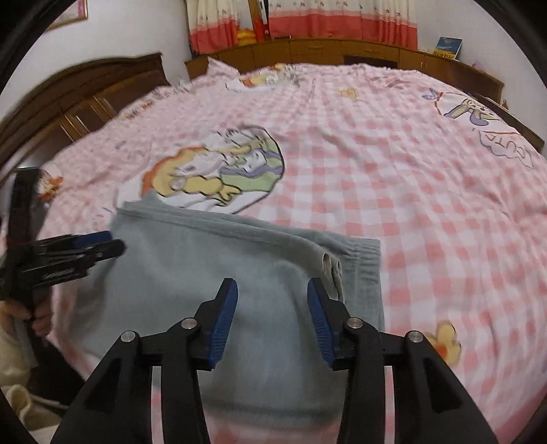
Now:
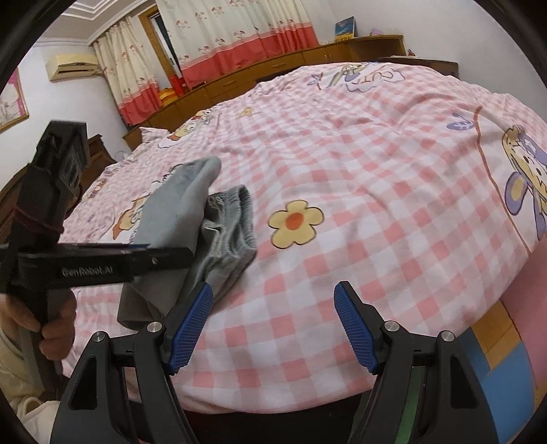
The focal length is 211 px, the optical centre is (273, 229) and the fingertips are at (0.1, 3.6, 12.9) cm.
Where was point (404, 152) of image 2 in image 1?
[527, 286]
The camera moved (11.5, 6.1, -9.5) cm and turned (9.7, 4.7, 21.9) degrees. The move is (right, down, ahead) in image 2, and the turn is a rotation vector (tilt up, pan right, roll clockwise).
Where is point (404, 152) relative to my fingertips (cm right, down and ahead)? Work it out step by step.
Match in image 1: (527, 286)
Lens distortion: too large to triangulate
Depth: about 19.7 cm
Right of the camera: about 15.1 cm
Down from the camera: about -8.9 cm
From the fingertips = (right, down, depth) - fingertips = (15.1, -8.9, 19.7) - (0.1, 3.6, 12.9) = (15.0, -12.5, 6.8) cm
Would the fingertips close on that exact spot? no
